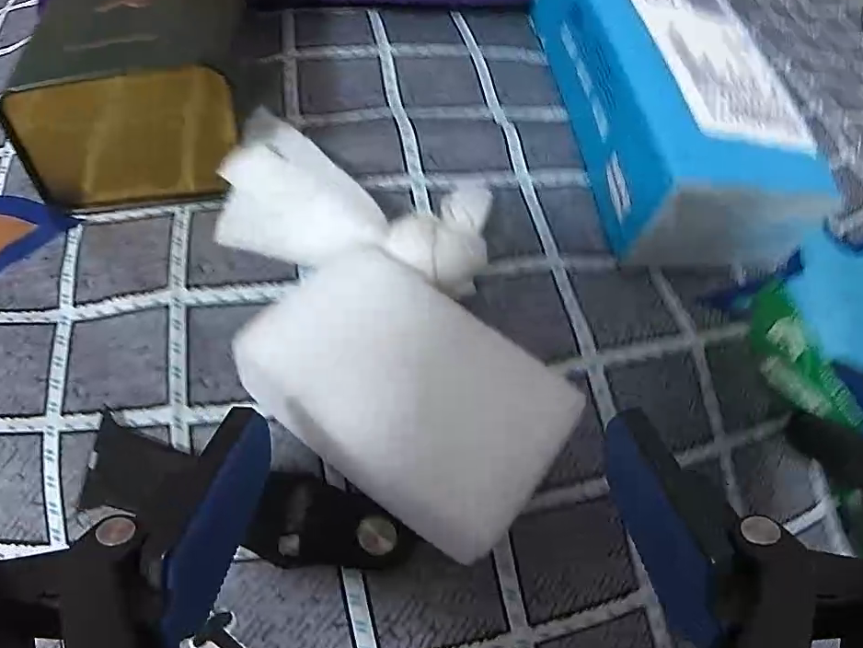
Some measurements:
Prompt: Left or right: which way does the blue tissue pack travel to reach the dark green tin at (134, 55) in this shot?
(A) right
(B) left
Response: B

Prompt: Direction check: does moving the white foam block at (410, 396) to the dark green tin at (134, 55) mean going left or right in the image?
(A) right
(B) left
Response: B

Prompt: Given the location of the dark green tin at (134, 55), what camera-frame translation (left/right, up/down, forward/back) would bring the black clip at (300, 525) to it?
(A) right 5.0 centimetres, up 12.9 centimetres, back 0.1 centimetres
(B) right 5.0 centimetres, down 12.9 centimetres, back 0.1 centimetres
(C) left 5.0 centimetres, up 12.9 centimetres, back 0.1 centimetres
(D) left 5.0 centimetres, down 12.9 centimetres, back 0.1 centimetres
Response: C

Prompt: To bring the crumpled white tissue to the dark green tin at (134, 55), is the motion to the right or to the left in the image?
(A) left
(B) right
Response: A

